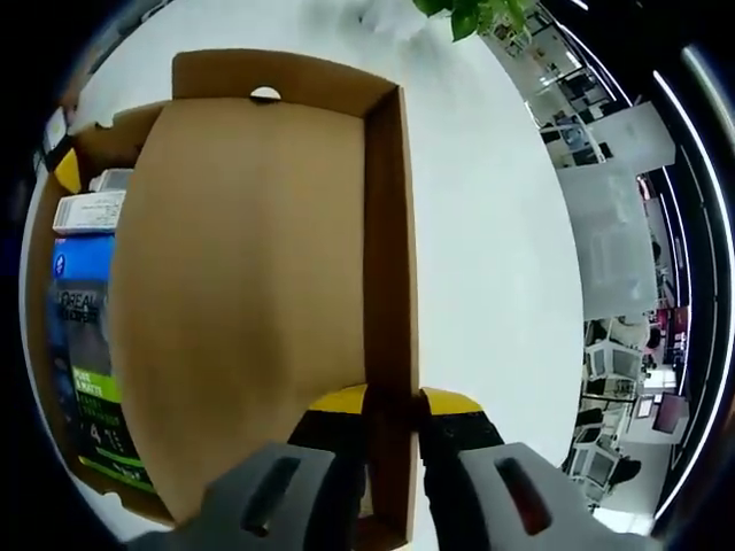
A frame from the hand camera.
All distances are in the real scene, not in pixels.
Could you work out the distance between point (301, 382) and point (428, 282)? 17.9 centimeters
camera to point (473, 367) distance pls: 27.6 centimeters
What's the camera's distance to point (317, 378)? 11.6 centimeters
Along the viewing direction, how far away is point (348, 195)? 13.8 centimeters
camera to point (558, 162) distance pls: 233.7 centimeters
